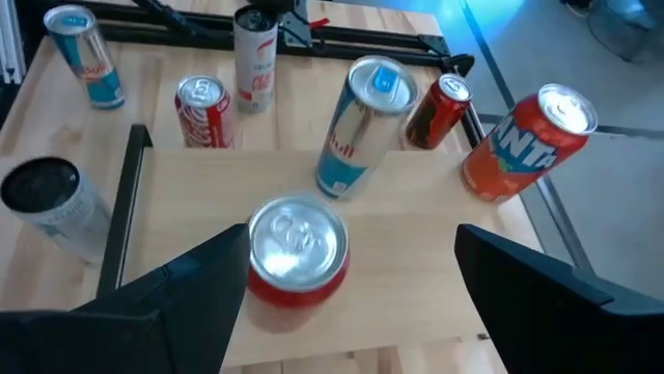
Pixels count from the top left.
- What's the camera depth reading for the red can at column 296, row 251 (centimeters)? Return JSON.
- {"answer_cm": 17.9}
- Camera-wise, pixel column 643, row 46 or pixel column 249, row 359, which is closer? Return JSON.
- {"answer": "pixel column 249, row 359"}
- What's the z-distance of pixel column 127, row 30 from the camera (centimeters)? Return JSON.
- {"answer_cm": 57.3}
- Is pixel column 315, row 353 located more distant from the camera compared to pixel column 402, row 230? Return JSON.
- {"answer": false}
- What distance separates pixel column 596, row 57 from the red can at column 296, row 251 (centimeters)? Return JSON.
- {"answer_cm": 326.7}
